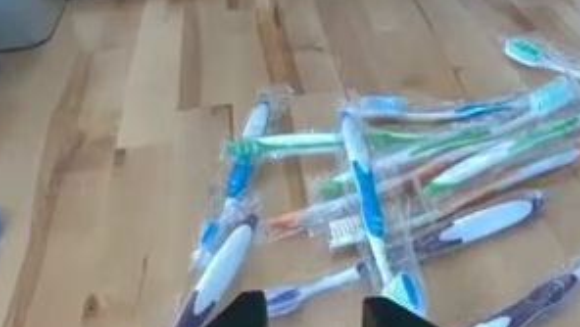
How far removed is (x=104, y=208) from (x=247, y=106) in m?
0.14

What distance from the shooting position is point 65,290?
33.9 centimetres

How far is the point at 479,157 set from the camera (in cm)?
39.2

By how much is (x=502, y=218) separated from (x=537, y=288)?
0.05 metres

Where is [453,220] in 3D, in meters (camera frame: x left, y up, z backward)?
(-0.090, -0.032, -0.357)

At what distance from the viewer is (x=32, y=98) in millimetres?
510

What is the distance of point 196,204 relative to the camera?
0.39 meters

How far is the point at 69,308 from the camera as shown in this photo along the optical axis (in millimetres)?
328

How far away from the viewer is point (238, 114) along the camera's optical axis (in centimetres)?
47.0

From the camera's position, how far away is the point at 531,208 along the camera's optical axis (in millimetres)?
362

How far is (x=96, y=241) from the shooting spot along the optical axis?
0.37 meters

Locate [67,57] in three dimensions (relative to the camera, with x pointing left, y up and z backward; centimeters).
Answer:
(19.8, 9.3, -55.9)

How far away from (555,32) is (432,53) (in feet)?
0.34

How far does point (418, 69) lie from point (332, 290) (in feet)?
0.80

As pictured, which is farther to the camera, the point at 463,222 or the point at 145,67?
the point at 145,67

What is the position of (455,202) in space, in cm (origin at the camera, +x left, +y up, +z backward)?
(-9.4, -2.3, -37.0)

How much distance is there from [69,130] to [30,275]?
0.15 metres

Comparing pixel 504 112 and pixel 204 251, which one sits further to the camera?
pixel 504 112

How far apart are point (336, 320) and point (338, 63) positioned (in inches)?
10.50

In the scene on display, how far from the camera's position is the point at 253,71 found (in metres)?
0.52

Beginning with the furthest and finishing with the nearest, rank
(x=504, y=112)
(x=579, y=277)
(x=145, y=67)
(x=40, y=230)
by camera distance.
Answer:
1. (x=145, y=67)
2. (x=504, y=112)
3. (x=40, y=230)
4. (x=579, y=277)

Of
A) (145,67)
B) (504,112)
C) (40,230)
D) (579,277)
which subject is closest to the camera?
(579,277)

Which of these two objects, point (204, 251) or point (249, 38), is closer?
point (204, 251)
